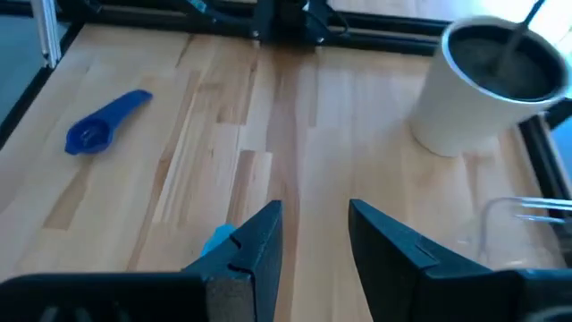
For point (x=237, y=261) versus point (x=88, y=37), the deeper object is point (x=88, y=37).
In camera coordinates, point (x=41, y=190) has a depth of 36 cm.
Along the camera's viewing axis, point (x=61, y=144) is 39 cm out.
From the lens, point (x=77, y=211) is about 35 cm away.
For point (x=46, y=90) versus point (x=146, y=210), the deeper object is point (x=46, y=90).
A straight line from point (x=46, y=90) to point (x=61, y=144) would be 11 cm long.
